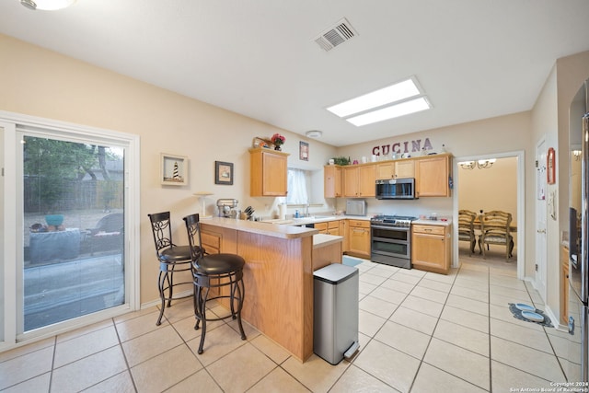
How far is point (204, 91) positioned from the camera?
9.57ft

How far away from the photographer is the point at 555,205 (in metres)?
2.25

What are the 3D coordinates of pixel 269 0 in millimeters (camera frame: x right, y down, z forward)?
(-185, -1435, 1590)

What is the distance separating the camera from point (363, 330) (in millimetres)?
2180

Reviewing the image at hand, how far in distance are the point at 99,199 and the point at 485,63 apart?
4492 mm

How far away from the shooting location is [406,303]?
2750 millimetres

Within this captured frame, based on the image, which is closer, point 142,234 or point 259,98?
point 142,234

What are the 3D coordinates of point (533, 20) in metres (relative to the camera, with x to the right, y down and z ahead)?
(1.94, -1.43, 1.76)

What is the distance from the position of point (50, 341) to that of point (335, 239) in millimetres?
2849

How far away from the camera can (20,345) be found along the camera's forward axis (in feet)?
6.43

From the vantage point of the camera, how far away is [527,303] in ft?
8.93

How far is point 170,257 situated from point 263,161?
6.72 feet

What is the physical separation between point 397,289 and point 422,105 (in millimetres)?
2800

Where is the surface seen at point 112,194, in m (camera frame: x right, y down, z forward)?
(-2.13, -0.02, 2.55)

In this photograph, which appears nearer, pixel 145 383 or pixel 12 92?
pixel 145 383

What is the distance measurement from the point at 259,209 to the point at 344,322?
2598mm

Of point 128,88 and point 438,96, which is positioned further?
point 438,96

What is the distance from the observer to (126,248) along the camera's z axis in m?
2.59

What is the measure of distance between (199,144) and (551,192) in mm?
4384

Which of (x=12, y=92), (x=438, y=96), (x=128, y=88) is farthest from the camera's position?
(x=438, y=96)

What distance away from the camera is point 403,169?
15.1 ft

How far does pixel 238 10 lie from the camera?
1.67 metres

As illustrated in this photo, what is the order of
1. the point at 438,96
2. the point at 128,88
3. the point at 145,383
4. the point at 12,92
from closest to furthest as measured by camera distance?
the point at 145,383 < the point at 12,92 < the point at 128,88 < the point at 438,96
